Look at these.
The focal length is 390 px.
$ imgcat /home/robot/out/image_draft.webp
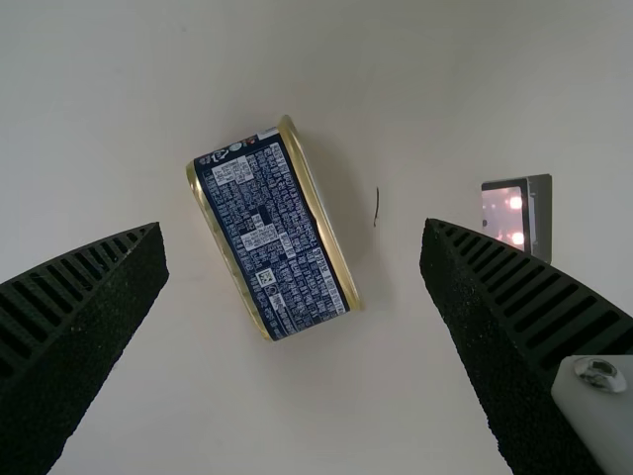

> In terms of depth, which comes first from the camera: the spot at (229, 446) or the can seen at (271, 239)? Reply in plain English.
The can seen at (271, 239) is closest.
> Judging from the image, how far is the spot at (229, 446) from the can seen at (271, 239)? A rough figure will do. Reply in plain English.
approx 151 mm
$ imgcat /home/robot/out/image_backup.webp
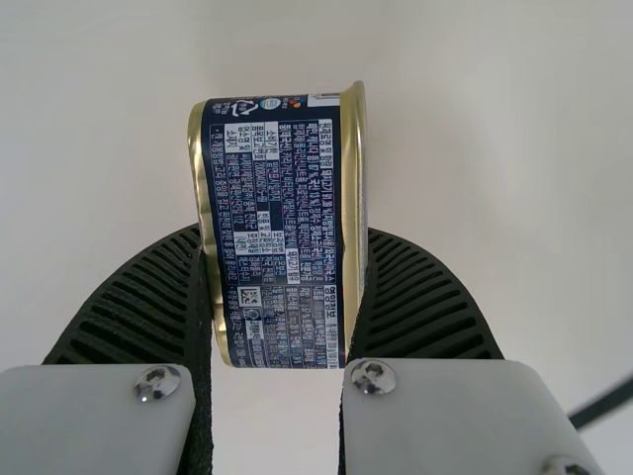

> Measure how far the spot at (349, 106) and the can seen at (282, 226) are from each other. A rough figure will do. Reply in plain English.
About 35 mm, straight-line.
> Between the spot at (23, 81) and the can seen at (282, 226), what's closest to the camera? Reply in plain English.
The closer one is the can seen at (282, 226).
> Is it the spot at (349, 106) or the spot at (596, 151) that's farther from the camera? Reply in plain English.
It's the spot at (596, 151).
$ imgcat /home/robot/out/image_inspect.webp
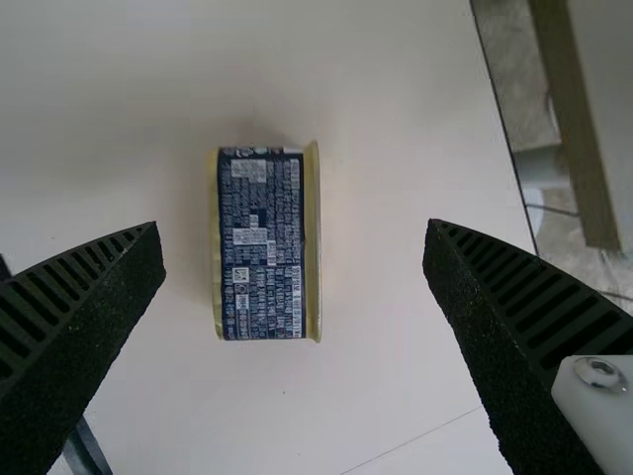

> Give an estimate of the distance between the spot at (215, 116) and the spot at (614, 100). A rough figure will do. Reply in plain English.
235 mm
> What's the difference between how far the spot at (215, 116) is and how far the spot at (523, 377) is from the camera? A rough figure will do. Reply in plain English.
My estimate is 152 mm.
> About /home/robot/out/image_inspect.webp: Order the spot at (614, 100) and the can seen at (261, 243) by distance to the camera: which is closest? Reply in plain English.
Looks like the can seen at (261, 243).
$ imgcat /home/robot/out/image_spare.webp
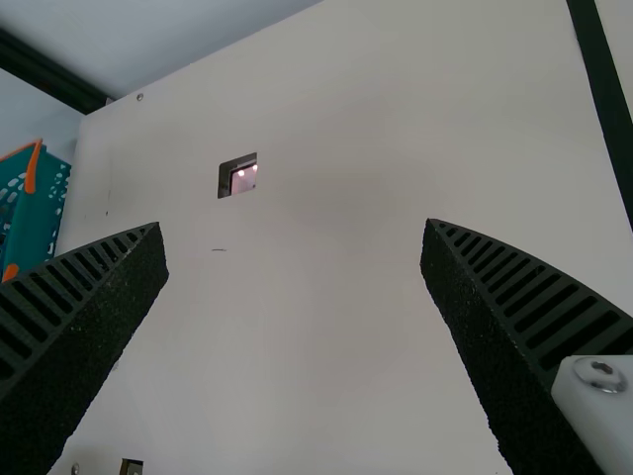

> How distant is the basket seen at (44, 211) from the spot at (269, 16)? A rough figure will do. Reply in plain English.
~499 mm
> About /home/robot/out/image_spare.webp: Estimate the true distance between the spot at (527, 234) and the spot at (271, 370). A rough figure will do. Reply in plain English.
Looks like 278 mm.
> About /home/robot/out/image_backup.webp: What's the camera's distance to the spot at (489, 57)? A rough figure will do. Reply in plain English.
Close to 206 mm.
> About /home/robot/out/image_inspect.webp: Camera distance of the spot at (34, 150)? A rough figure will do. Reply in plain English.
Its depth is about 206 mm.
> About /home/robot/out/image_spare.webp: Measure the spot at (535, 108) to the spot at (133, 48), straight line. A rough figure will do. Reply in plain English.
~621 mm
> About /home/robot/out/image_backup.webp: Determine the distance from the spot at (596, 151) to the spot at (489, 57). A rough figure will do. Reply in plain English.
90 mm
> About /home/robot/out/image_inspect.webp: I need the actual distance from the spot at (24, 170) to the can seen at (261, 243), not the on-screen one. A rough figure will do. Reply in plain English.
Estimated: 143 mm.
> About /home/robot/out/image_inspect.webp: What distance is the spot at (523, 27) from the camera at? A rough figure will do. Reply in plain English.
Somewhere near 234 mm.
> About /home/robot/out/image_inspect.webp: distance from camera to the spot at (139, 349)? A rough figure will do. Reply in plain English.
222 mm or so.
